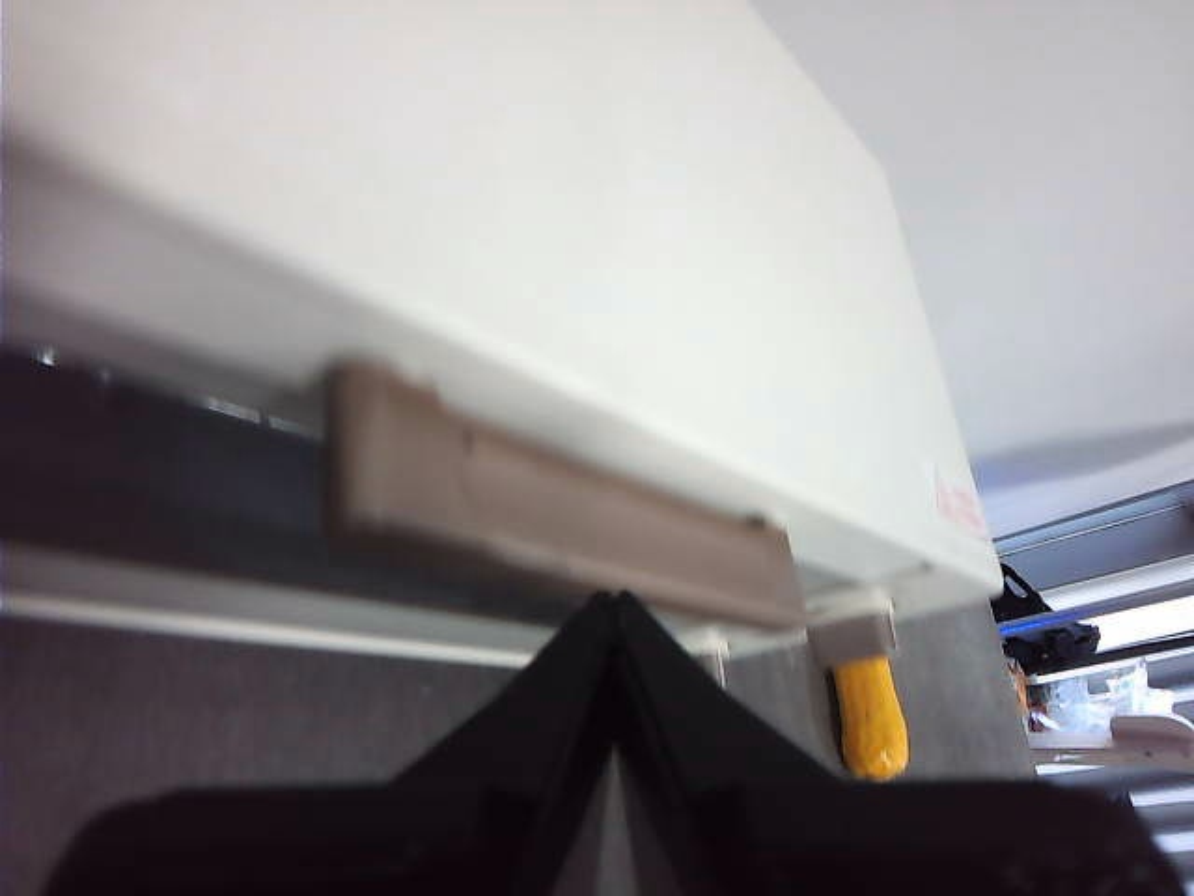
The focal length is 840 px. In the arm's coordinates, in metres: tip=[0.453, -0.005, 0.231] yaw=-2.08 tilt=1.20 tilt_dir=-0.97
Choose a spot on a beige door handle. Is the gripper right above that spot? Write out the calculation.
Beige door handle: pixel (562, 501)
Where the gripper would land: (47, 855)
Gap right in the image ≈ 0.008 m
Gap up in the image ≈ 0.039 m
Image right, in the arm's axes = (cos(yaw), sin(yaw)) = (cos(-2.08), sin(-2.08)) = (-0.487, -0.873)
Image up, in the arm's axes = (-sin(yaw), cos(yaw)) = (0.873, -0.487)
Move = gap right · image right + gap up · image up = 0.008 · (-0.487, -0.873) + 0.039 · (0.873, -0.487) = (0.030, -0.026) m
Goal = tip + move = (0.453, -0.005) + (0.030, -0.026) = (0.483, -0.031) m
Length of the move = √(0.030² + (-0.026)²) = 0.040 m
Lined up (within 0.02 m)? 0.040 ≥ 0.02, so no
